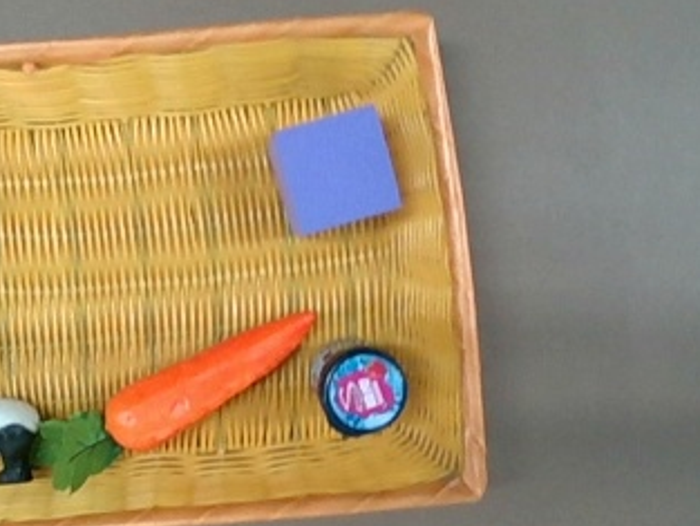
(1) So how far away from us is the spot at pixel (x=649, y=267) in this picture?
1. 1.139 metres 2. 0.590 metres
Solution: 2
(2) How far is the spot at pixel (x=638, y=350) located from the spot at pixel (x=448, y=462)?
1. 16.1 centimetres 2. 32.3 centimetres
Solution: 1
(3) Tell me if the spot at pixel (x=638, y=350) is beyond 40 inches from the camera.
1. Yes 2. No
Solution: 2
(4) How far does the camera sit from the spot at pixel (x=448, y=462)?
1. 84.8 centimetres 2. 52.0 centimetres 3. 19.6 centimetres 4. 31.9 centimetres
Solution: 2
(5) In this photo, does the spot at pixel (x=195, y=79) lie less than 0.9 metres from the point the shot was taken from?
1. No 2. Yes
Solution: 2
